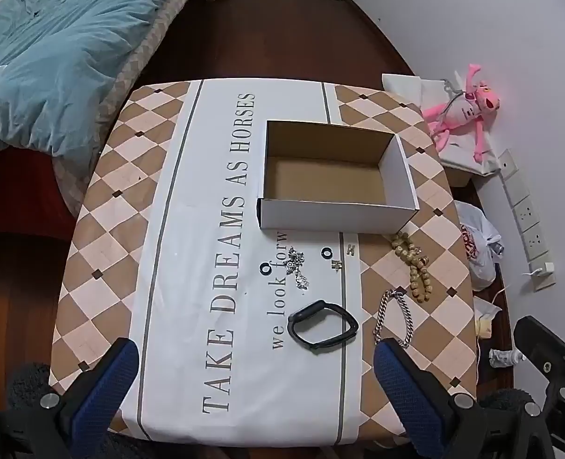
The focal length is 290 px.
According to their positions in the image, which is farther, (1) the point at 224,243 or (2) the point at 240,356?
(1) the point at 224,243

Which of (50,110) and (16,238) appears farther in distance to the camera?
(16,238)

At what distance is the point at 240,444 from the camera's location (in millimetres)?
247

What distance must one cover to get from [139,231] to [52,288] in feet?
2.28

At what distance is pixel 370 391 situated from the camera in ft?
0.91

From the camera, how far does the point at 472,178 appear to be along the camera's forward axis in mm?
909

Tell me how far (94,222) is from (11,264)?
2.766 feet

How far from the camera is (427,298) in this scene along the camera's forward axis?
0.33 m

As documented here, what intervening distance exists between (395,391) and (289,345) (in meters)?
0.22

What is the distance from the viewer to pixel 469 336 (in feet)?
1.02

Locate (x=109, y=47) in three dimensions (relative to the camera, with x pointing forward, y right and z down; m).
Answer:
(0.422, -0.339, -0.391)

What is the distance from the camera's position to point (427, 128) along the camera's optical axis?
47.2 centimetres

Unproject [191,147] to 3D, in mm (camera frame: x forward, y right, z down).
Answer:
(406, -135, -126)

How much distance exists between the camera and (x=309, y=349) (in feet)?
0.97

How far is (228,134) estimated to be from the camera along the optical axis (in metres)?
0.42

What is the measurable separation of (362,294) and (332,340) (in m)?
0.07

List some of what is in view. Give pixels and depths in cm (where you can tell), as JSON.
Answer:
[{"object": "bench", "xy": [112, 229], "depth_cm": 33.9}, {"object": "open cardboard box", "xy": [339, 178], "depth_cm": 39.5}, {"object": "silver chain", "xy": [395, 320]}, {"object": "black watch", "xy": [322, 325], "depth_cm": 30.8}]

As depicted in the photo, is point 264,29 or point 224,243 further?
point 264,29
